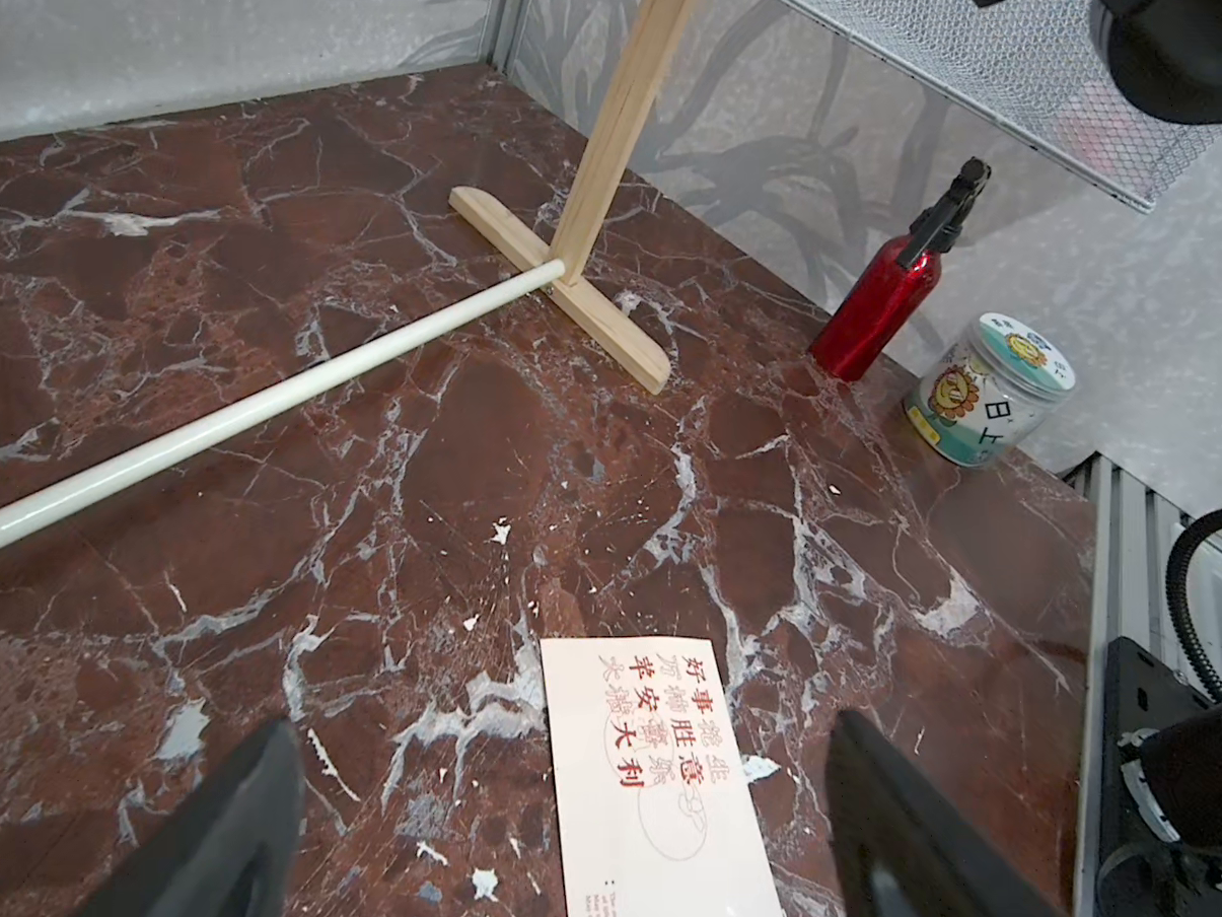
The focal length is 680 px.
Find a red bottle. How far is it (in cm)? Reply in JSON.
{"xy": [902, 275], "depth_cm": 51.1}
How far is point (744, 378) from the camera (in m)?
0.524
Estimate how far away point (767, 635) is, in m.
0.373
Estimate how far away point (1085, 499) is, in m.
0.565
